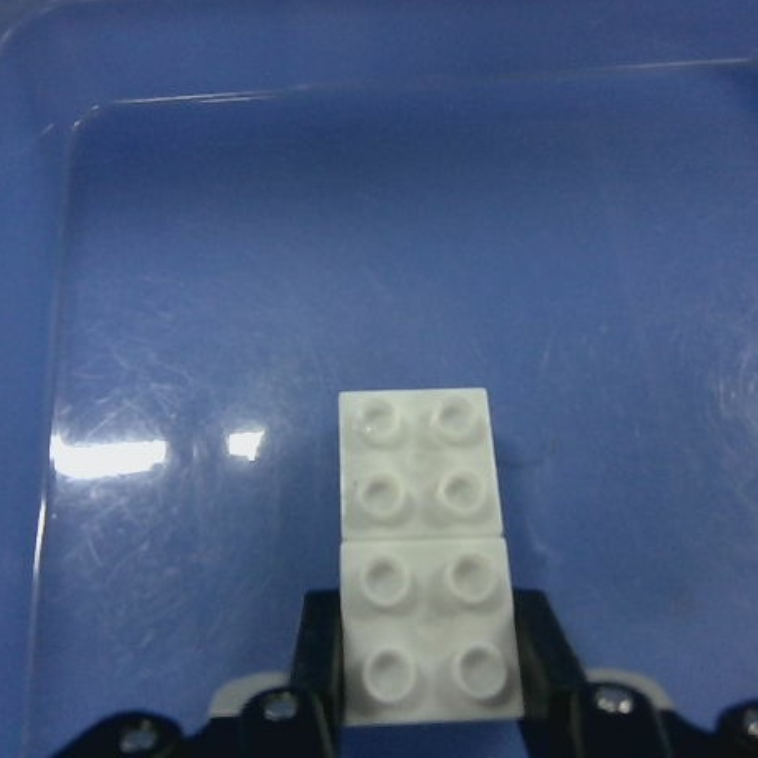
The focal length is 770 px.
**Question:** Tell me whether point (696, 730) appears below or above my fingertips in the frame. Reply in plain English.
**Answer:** In the frame, point (696, 730) is below the fingertips.

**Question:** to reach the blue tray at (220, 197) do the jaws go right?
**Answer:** no

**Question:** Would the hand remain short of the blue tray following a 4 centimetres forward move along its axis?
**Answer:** yes

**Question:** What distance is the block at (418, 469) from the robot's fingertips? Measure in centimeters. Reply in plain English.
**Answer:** roughly 3.6 centimetres

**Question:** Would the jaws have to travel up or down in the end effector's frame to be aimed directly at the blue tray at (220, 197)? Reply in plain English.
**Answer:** It's up.

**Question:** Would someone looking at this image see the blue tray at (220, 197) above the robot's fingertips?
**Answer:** Yes.

